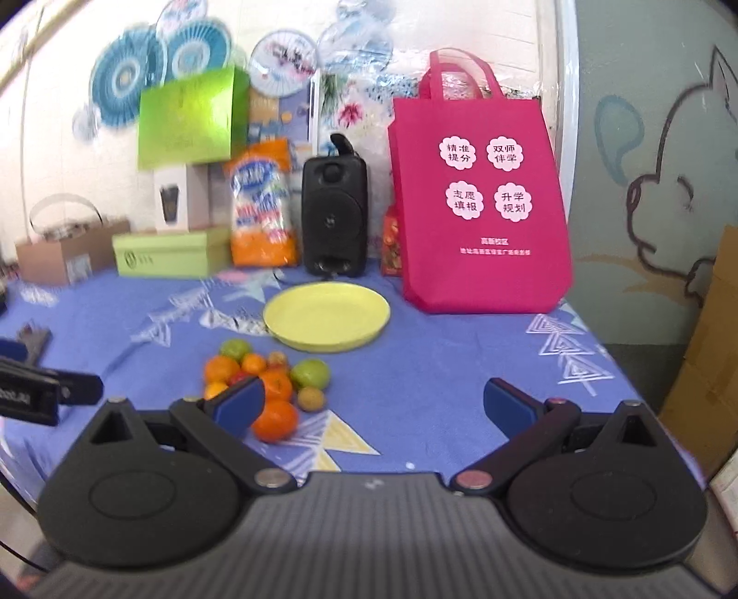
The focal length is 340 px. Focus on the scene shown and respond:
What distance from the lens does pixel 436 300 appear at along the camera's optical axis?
1.692ft

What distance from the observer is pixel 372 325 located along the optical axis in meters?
0.50

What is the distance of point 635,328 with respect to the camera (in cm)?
78.4

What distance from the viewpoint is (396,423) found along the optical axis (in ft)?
1.01

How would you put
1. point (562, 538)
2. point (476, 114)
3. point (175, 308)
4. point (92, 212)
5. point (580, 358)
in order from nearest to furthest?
point (562, 538) → point (580, 358) → point (175, 308) → point (476, 114) → point (92, 212)

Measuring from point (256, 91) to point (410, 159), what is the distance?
40.6 centimetres

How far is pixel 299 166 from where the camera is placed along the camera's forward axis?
71.0cm

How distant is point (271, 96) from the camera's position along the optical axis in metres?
0.65

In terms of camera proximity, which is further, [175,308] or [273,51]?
[273,51]

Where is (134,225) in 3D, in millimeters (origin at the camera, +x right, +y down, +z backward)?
(-662, -198, -780)

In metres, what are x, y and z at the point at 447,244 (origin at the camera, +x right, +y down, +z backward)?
(0.120, -0.082, -0.533)

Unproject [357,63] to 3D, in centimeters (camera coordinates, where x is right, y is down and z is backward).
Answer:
(-3.0, -49.6, -61.3)

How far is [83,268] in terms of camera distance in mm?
614

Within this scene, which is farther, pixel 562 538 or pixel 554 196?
pixel 554 196

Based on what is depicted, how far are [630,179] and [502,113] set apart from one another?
39.7cm

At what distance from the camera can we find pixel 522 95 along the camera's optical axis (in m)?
0.61

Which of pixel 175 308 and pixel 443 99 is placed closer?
pixel 175 308

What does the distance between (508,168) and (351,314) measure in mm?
382

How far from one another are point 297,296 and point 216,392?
26.8cm

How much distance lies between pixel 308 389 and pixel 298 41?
28.16 inches

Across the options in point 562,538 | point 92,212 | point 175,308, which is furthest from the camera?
point 92,212

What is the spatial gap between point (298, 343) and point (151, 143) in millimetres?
619

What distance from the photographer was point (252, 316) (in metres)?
0.51
